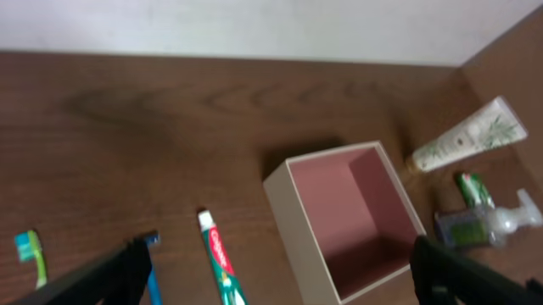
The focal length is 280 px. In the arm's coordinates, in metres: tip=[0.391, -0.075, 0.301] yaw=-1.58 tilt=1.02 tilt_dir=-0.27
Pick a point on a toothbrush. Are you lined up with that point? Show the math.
Toothbrush: pixel (27, 241)
Where the gripper would land if lowered vertically: (177, 289)
Error right in the image ≈ -0.171 m
Error up in the image ≈ 0.045 m
Image right, in the arm's axes = (cos(yaw), sin(yaw)) = (cos(-1.58), sin(-1.58)) = (-0.009, -1.000)
Image up, in the arm's axes = (-sin(yaw), cos(yaw)) = (1.000, -0.009)
Move = error right · image right + error up · image up = -0.171 · (-0.009, -1.000) + 0.045 · (1.000, -0.009) = (0.047, 0.171) m
New position = tip + move = (0.391, -0.075) + (0.047, 0.171) = (0.438, 0.096) m
Distance to move = √(0.047² + 0.171²) = 0.177 m
Lined up (within 0.02 m)? 0.177 ≥ 0.02, so no
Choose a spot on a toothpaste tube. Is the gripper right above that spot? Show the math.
Toothpaste tube: pixel (229, 292)
Where the gripper would land if lowered vertically: (177, 289)
Error right in the image ≈ 0.064 m
Error up in the image ≈ -0.002 m
Image right, in the arm's axes = (cos(yaw), sin(yaw)) = (cos(-1.58), sin(-1.58)) = (-0.009, -1.000)
Image up, in the arm's axes = (-sin(yaw), cos(yaw)) = (1.000, -0.009)
Move = error right · image right + error up · image up = 0.064 · (-0.009, -1.000) + (-0.002) · (1.000, -0.009) = (-0.003, -0.064) m
New position = tip + move = (0.391, -0.075) + (-0.003, -0.064) = (0.388, -0.139) m
Distance to move = √((-0.003)² + (-0.064)²) = 0.064 m
Lined up (within 0.02 m)? 0.064 ≥ 0.02, so no
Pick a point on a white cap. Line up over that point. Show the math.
White cap: pixel (204, 215)
Where the gripper would land if lowered vertically: (177, 289)
Error right in the image ≈ 0.020 m
Error up in the image ≈ 0.092 m
Image right, in the arm's axes = (cos(yaw), sin(yaw)) = (cos(-1.58), sin(-1.58)) = (-0.009, -1.000)
Image up, in the arm's axes = (-sin(yaw), cos(yaw)) = (1.000, -0.009)
Move = error right · image right + error up · image up = 0.020 · (-0.009, -1.000) + 0.092 · (1.000, -0.009) = (0.092, -0.021) m
New position = tip + move = (0.391, -0.075) + (0.092, -0.021) = (0.483, -0.096) m
Distance to move = √(0.092² + (-0.021)²) = 0.094 m
Lined up before the move (within 0.02 m)? 0.094 ≥ 0.02, so no
